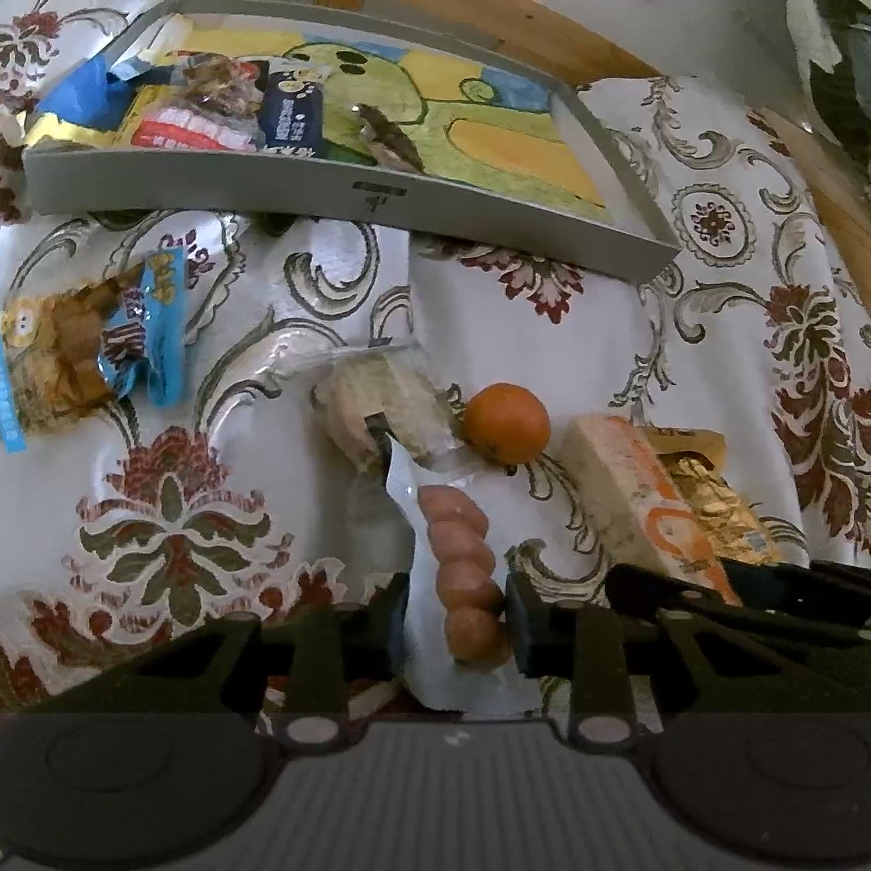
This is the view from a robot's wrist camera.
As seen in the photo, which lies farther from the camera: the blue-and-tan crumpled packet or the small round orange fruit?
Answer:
The small round orange fruit.
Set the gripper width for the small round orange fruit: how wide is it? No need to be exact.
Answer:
39 millimeters.
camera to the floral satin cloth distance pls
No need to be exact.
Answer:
247 millimeters.
